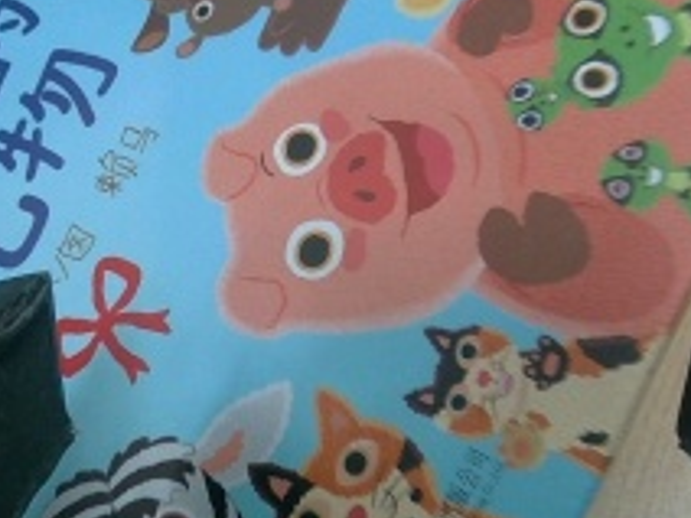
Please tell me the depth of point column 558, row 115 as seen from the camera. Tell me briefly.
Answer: Somewhere near 11.5 centimeters.
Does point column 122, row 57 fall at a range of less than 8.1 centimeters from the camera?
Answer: No
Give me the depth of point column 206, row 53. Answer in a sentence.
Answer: That's 15.1 centimeters.
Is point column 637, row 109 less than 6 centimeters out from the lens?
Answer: No
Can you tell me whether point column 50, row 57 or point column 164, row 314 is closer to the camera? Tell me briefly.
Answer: Point column 164, row 314.
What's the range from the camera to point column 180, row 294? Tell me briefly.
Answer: About 12.5 centimeters from the camera.
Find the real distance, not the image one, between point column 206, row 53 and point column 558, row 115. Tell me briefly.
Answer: 7.5 centimeters
